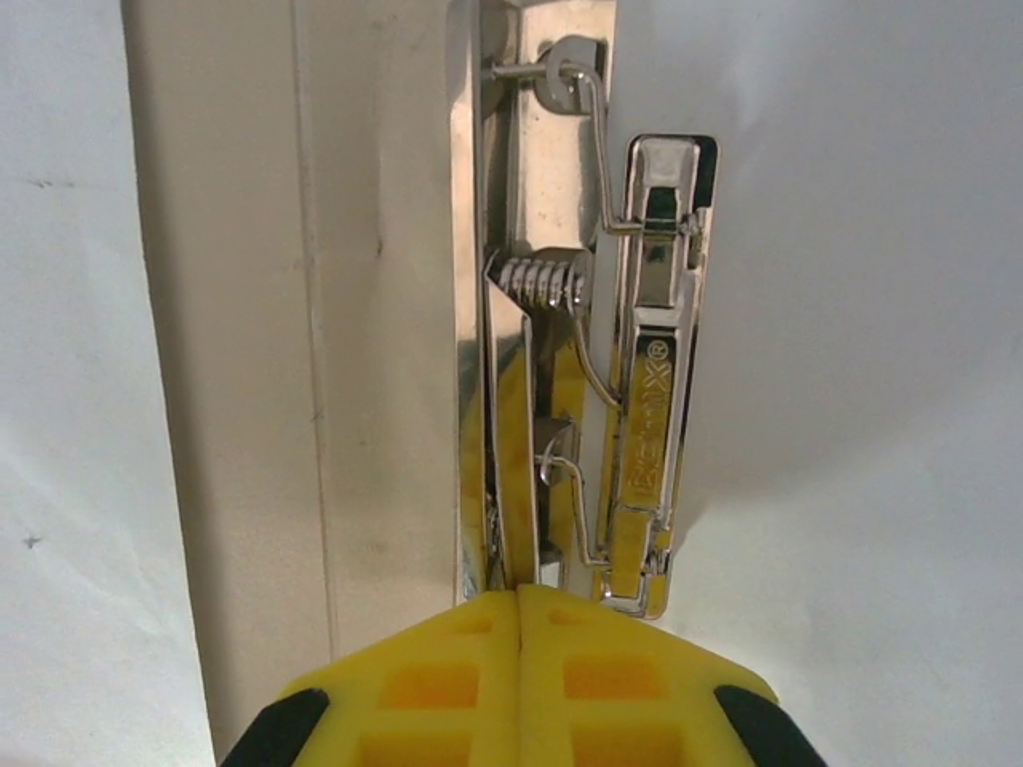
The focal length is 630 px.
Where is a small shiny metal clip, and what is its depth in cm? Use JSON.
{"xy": [531, 63], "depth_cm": 6.9}
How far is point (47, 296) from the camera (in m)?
0.085
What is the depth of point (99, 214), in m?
0.081
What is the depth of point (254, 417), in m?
0.089
